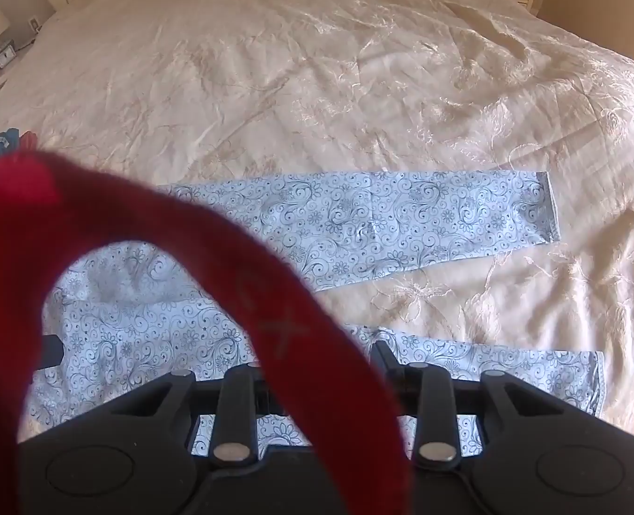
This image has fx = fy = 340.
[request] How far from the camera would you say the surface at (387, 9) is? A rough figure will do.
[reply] 62 centimeters
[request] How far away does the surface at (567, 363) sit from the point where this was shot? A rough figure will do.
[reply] 28 centimeters
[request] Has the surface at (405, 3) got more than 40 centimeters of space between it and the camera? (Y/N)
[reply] Y
